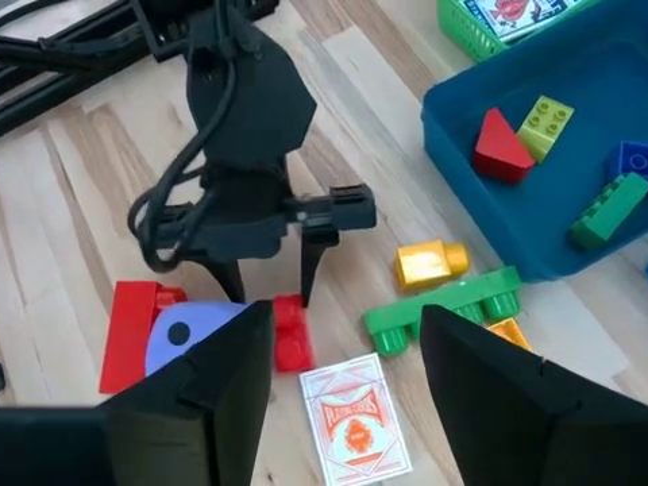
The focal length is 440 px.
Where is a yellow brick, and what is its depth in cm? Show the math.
Position in the image: (428, 262)
Opposite edges: (395, 272), (470, 257)
Size in pixels = √((470 - 395)² + (272 - 257)²) = 76 px
Real size ≈ 6.3 cm
Depth = focal length · real size / size in pixels = 440 · 6.3 / 76 = 36.5 cm
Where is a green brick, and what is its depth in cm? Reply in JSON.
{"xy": [448, 293], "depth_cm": 35.1}
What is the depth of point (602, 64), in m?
0.428
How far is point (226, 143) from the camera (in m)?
0.228
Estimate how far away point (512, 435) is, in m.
0.067
